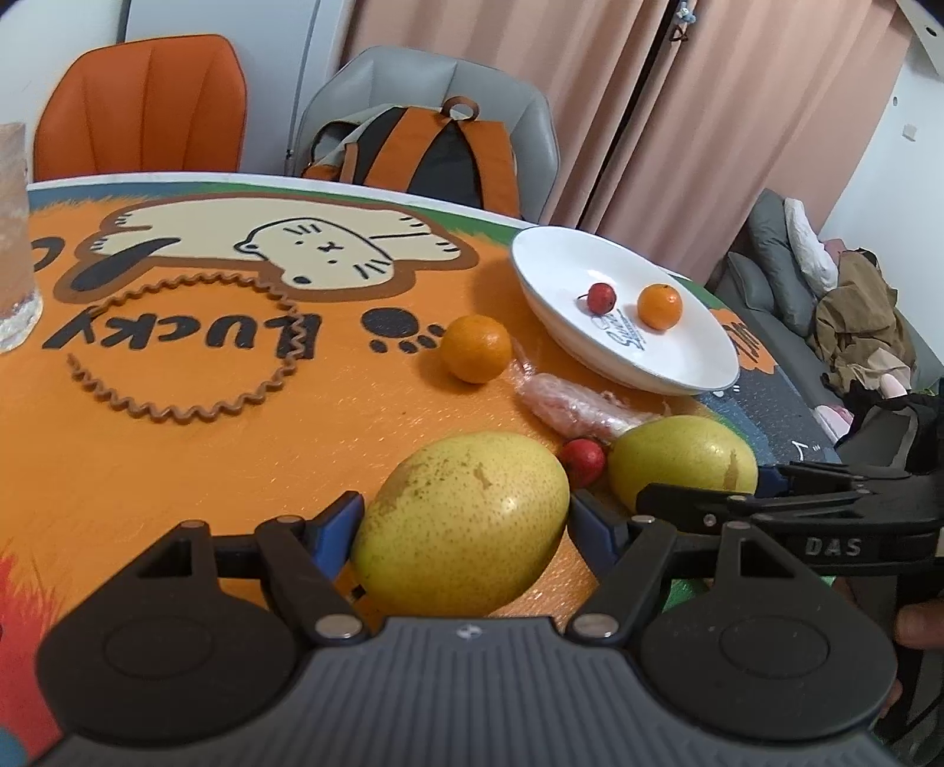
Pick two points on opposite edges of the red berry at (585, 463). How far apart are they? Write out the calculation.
Actual size ≈ 2.4 cm
Edges: (574, 439), (594, 482)
Apparent size = √((594 - 574)² + (482 - 439)²) = 47 px
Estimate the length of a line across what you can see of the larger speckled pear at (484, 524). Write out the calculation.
Actual size ≈ 6.4 cm
Edges: (362, 520), (564, 527)
Apparent size = √((564 - 362)² + (527 - 520)²) = 202 px
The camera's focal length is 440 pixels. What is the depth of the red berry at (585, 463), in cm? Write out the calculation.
Distance from the camera = focal length · actual size / apparent size = 440 · 2.4 / 47 = 22.5 cm
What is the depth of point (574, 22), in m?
1.039
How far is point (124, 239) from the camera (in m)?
0.258
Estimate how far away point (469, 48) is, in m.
1.108
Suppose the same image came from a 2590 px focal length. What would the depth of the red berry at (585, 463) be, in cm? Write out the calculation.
Distance from the camera = focal length · actual size / apparent size = 2590 · 2.4 / 47 = 132.3 cm
